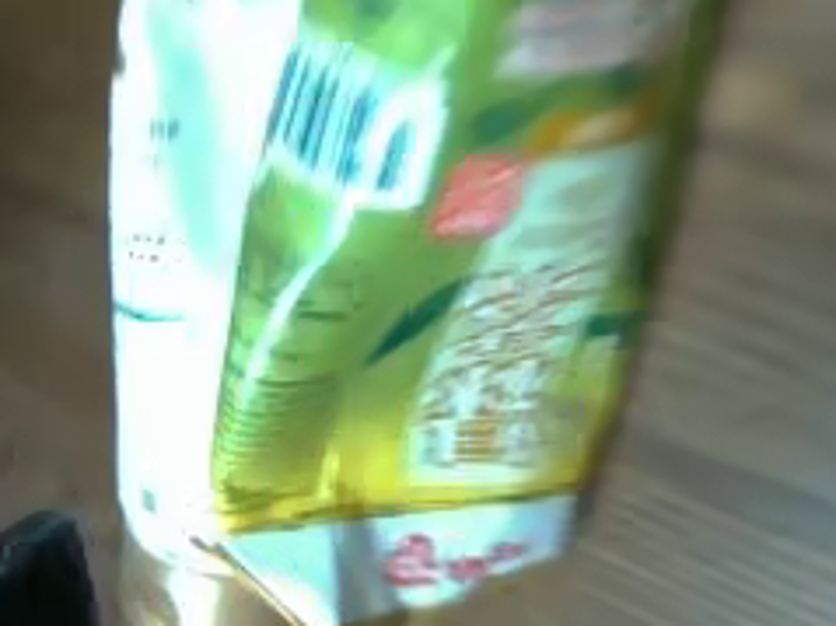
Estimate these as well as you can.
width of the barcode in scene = 1.0 inches
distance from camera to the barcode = 6.6 inches
